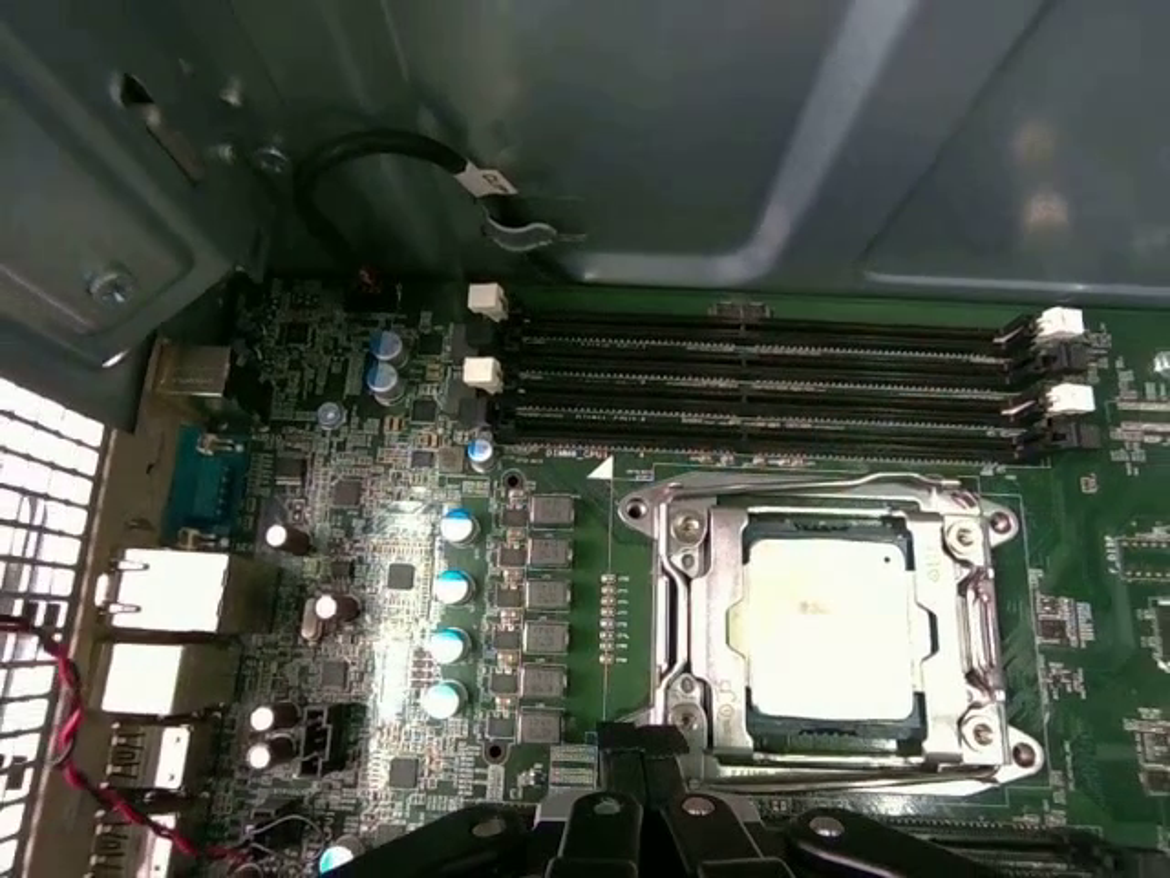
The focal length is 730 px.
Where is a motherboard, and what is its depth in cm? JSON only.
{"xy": [366, 549], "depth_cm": 18.4}
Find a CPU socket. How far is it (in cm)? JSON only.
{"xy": [832, 622], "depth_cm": 17.3}
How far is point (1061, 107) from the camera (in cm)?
13.2
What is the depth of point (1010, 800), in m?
0.170
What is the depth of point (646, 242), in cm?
19.1
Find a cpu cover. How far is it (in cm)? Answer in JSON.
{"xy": [695, 630], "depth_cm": 17.4}
